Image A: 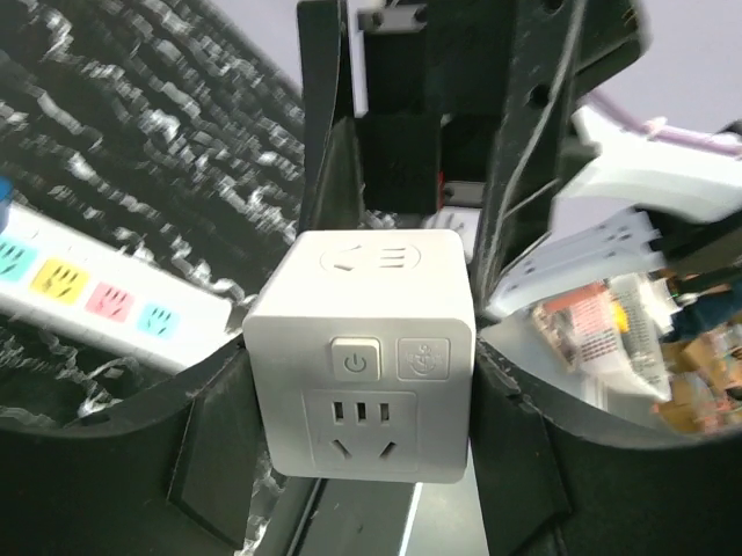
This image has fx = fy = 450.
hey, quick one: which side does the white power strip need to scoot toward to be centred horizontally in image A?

right

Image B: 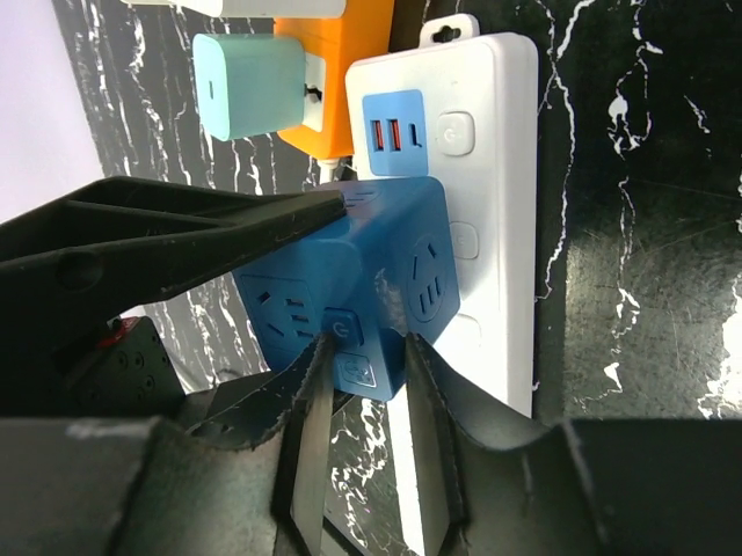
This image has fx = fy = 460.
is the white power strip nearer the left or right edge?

right

